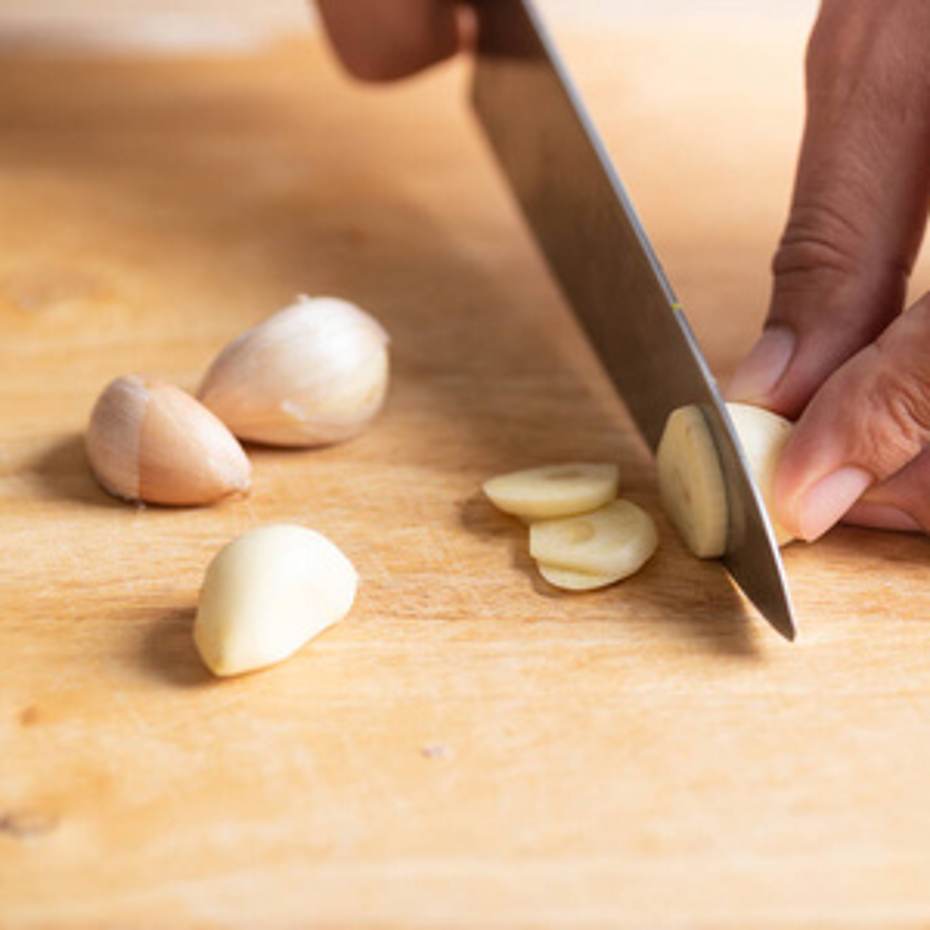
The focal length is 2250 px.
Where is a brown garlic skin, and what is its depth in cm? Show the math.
Position in the image: (162, 444)
Edges: (94, 413), (249, 485)
Apparent size = sqrt((249 - 94)^2 + (485 - 413)^2) = 171 px
Actual size: about 2.5 cm
Distance = focal length * actual size / apparent size = 2250 * 2.5 / 171 = 32.9 cm
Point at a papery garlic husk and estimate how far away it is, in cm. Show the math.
Position in the image: (302, 376)
Edges: (209, 407), (385, 348)
Apparent size = sqrt((385 - 209)^2 + (407 - 348)^2) = 186 px
Actual size: about 2.9 cm
Distance = focal length * actual size / apparent size = 2250 * 2.9 / 186 = 35.1 cm
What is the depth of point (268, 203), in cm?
43.0
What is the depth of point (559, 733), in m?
0.29
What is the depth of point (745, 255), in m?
0.41
